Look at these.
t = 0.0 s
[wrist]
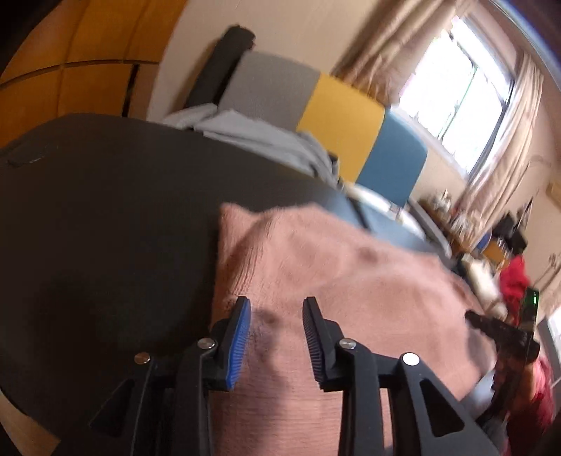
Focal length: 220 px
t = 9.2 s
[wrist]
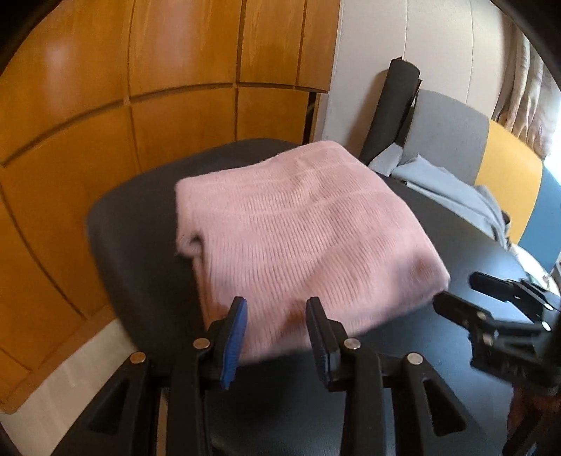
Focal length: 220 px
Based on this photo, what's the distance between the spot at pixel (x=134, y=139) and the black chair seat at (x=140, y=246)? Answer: About 16.1 inches, straight-line.
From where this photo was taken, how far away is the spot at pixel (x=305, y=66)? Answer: About 30.5 inches from the camera.
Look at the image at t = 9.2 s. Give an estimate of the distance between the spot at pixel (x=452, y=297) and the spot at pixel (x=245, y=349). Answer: Best guess: 6.1 inches.
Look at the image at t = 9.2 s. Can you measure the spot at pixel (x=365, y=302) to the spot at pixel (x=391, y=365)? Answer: Looks like 3.1 inches.
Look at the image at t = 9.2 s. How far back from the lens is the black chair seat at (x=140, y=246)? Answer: Somewhere near 9.1 inches.
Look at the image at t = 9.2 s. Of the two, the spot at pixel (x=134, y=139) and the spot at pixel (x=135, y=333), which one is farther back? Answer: The spot at pixel (x=134, y=139) is the farther one.
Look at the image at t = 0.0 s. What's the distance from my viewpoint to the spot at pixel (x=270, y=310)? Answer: Roughly 5.8 inches.
